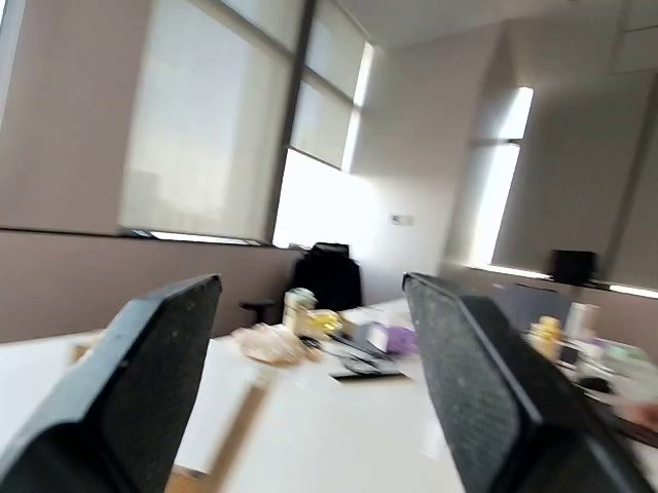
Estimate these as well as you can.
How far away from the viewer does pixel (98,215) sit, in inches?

From the lens, pixel (98,215) is about 49.4 inches away.

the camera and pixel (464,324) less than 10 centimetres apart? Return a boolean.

true

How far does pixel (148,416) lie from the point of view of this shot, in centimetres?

Seen from the camera, pixel (148,416) lies at a depth of 6.4 centimetres.

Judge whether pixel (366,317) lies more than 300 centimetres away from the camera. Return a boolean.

false

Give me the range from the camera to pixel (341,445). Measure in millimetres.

The camera is separated from pixel (341,445) by 483 millimetres.

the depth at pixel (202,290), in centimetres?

Seen from the camera, pixel (202,290) lies at a depth of 9.0 centimetres.

